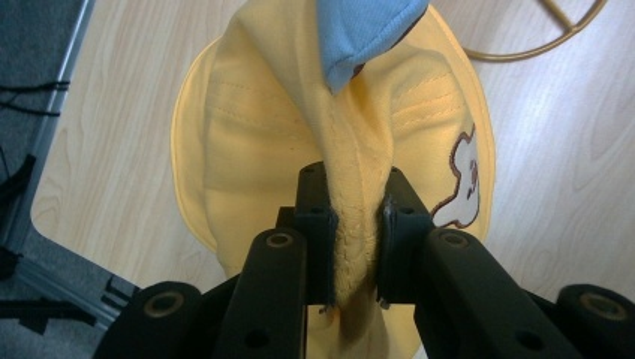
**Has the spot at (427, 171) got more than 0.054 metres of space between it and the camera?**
yes

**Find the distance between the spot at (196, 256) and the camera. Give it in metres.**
It's roughly 0.322 metres from the lens.

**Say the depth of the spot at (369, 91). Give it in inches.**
I'd estimate 4.4 inches.

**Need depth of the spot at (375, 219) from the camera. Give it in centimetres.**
8.7 centimetres.

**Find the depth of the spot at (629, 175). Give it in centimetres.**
Around 25.3 centimetres.

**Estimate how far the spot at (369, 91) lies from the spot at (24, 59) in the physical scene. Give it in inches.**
57.6 inches

